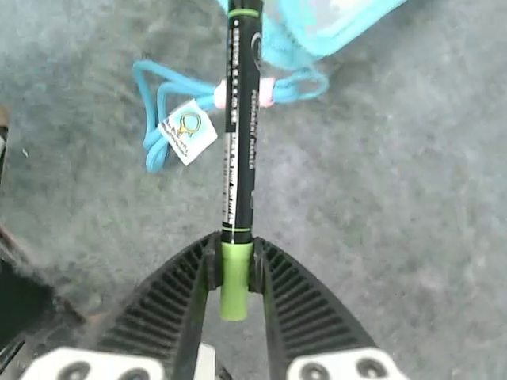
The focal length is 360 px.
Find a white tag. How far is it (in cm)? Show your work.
Position in the image: (188, 131)
Endpoints: (173, 110), (203, 150)
Size in pixels = sqrt((203 - 173)^2 + (150 - 110)^2) = 50 px
Real size ≈ 3.3 cm
Distance from the camera = focal length * real size / size in pixels = 360 * 3.3 / 50 = 23.8 cm
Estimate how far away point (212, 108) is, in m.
0.24
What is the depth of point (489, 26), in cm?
26.8
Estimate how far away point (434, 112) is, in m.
0.27
